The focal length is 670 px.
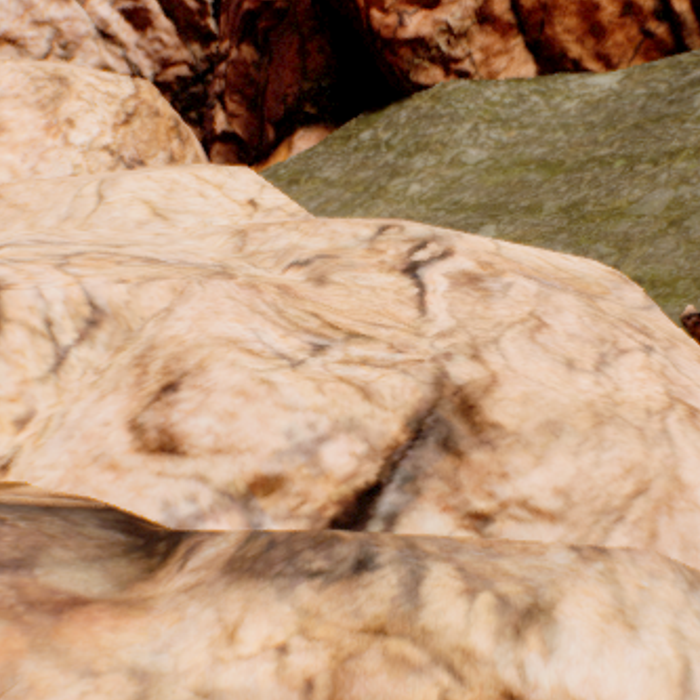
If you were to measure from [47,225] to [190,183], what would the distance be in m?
3.43

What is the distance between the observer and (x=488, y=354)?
28.9 feet

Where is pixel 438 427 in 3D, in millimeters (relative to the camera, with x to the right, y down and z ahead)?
(1094, 907, 7963)

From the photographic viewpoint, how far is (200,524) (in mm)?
7647

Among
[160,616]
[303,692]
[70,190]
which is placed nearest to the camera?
[303,692]

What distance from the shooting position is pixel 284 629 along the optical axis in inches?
208

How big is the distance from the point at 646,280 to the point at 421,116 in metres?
18.4

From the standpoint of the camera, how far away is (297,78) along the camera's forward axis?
120 ft

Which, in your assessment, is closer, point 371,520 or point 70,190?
point 371,520

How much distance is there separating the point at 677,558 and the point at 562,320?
3.95m

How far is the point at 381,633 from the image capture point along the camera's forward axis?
4.96 metres

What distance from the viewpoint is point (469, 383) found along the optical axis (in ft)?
27.1

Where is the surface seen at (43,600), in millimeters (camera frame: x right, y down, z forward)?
(-2247, 1878, 5729)

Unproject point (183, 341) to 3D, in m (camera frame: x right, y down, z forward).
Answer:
(-1.98, -0.13, 8.94)

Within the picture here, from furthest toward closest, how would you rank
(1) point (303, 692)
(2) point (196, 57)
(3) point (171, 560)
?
1. (2) point (196, 57)
2. (3) point (171, 560)
3. (1) point (303, 692)

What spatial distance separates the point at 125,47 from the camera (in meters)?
55.1

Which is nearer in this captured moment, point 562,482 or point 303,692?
point 303,692

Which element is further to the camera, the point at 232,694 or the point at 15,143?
the point at 15,143

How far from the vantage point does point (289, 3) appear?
124 ft

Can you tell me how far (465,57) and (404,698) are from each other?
29626 mm

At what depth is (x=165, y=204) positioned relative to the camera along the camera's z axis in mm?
16978

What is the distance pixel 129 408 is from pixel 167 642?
334 centimetres

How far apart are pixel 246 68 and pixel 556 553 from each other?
131ft
